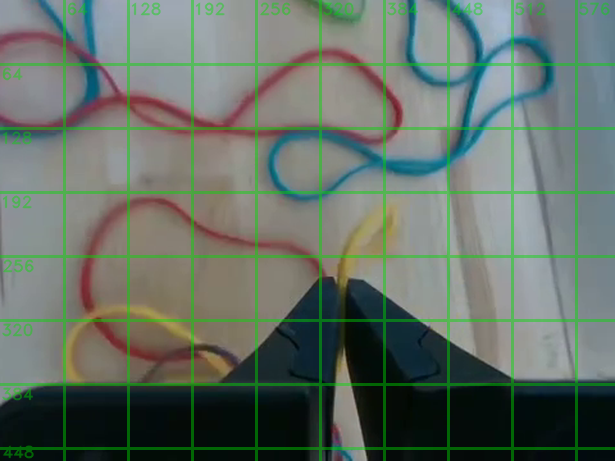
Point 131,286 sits 142 mm from the camera.
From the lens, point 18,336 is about 133 mm away.
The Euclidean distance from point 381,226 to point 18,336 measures 131 mm.
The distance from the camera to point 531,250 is 179 mm.
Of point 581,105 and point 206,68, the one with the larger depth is point 581,105.
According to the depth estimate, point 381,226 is 165 mm from the camera.
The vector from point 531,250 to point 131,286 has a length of 161 mm.
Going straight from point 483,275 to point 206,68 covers 137 mm.
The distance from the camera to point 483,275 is 173 mm.
